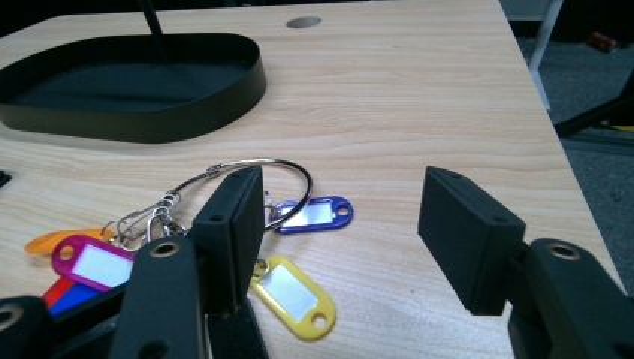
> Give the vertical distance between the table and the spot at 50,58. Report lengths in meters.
0.021
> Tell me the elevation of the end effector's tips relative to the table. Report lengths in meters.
0.058
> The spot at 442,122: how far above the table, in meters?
0.000
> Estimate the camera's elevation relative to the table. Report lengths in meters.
0.141
